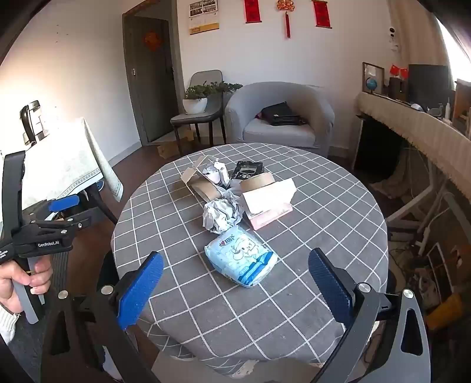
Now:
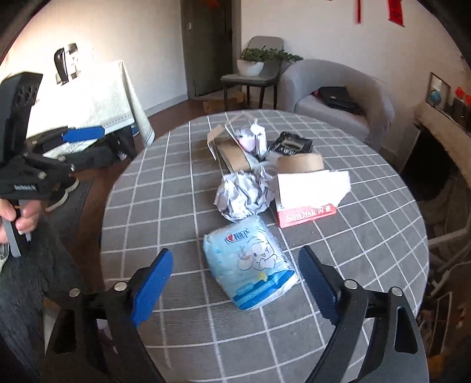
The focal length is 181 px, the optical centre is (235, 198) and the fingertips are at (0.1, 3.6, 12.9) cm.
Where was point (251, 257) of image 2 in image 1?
[241, 251]
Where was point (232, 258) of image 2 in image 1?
[228, 255]
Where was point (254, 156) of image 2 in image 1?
[221, 186]
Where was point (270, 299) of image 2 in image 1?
[264, 274]
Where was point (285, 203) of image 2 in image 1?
[253, 211]
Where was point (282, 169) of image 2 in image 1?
[244, 190]
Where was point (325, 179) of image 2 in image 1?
[277, 187]
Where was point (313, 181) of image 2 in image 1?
[269, 191]
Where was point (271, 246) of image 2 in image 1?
[252, 241]
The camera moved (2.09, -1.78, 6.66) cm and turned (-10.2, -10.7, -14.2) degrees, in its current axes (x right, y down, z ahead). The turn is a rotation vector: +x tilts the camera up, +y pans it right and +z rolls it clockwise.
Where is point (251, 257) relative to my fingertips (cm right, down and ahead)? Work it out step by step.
In image 1: (241, 251)
Lens distortion: small
Without the rotation = (241, 251) rotated by (10.2, 10.7, 14.2) degrees = (265, 222)
Parallax in y = 222 - 257 = -35 px
Pixels from centre = 222 - 198 = 24 px
Depth = (focal length × move down - pixels from centre × move ahead) / parallax = (181 × (-1.78) - 24 × 6.66) / (-35) = (-322.18 - 159.84) / (-35) = -482.02 / (-35) = 13.8 cm
Right of the camera ≈ 1.3 cm
Down from the camera ≈ 4.7 cm
Offset = (right, down, depth) - fingertips = (1.3, 4.7, 13.8) - (0.1, 3.6, 12.9) = (1.2, 1.1, 0.9) cm
Between the fingers? maybe
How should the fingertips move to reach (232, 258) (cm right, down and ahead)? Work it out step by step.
In image 1: (228, 255)
Lens distortion: small
Without the rotation = (228, 255) rotated by (10.2, 10.7, 14.2) degrees = (252, 222)
Parallax in y = 222 - 258 = -36 px
Pixels from centre = 222 - 198 = 24 px
Depth = (focal length × move down - pixels from centre × move ahead) / parallax = (181 × (-1.78) - 24 × 6.66) / (-36) = (-322.18 - 159.84) / (-36) = -482.02 / (-36) = 13.4 cm
Right of the camera ≈ -0.2 cm
Down from the camera ≈ 4.6 cm
Offset = (right, down, depth) - fingertips = (-0.2, 4.6, 13.4) - (0.1, 3.6, 12.9) = (-0.3, 1.0, 0.5) cm
Between the fingers? maybe
